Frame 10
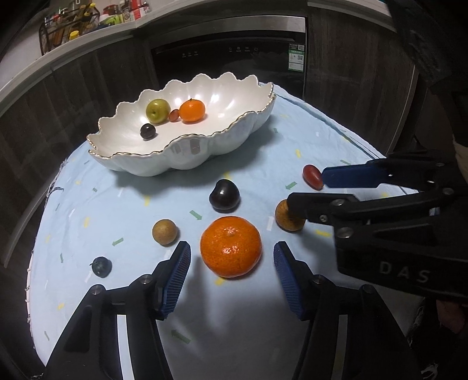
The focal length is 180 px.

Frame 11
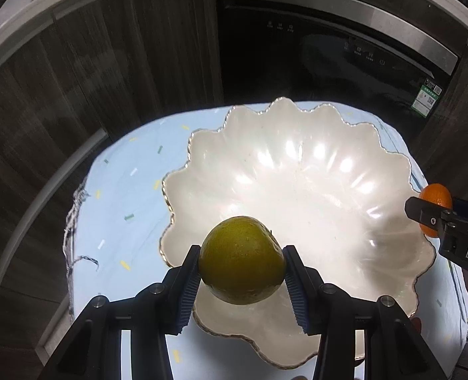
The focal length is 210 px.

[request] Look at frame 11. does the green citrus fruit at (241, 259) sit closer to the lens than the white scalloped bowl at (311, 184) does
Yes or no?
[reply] Yes
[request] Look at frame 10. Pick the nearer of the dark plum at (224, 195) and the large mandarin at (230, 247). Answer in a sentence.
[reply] Out of the dark plum at (224, 195) and the large mandarin at (230, 247), closest to the camera is the large mandarin.
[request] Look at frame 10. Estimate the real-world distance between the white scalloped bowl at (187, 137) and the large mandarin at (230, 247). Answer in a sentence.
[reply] The 3D distance between the white scalloped bowl at (187, 137) and the large mandarin at (230, 247) comes to 90 mm.
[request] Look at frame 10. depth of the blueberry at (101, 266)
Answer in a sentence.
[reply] The estimated depth of the blueberry at (101, 266) from the camera is 128 mm.
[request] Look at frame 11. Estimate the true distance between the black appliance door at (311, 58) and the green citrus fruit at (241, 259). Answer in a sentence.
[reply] The segment joining the black appliance door at (311, 58) and the green citrus fruit at (241, 259) has a length of 480 mm.
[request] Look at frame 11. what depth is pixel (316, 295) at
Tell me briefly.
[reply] The camera's distance to pixel (316, 295) comes out to 68 mm.
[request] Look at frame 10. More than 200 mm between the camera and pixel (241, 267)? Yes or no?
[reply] No
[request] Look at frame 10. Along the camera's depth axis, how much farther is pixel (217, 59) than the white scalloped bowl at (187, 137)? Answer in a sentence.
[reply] Along the optical axis, pixel (217, 59) is offset behind the white scalloped bowl at (187, 137) by 321 mm.
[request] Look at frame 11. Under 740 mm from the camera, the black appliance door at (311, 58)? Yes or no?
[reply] Yes
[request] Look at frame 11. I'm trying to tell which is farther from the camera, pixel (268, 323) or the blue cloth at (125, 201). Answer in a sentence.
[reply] Between pixel (268, 323) and the blue cloth at (125, 201), the greater distance from the camera belongs to the blue cloth at (125, 201).
